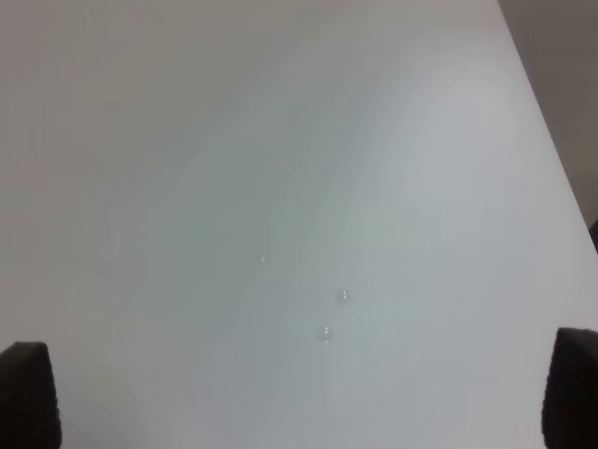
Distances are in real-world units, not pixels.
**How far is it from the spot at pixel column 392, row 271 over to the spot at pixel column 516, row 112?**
182 mm

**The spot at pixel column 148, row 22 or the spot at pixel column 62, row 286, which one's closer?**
the spot at pixel column 62, row 286

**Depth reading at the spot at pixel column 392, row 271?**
392 mm

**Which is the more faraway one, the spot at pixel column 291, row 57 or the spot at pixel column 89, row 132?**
the spot at pixel column 291, row 57

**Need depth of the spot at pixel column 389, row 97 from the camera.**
485 mm

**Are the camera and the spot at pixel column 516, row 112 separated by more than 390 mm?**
yes

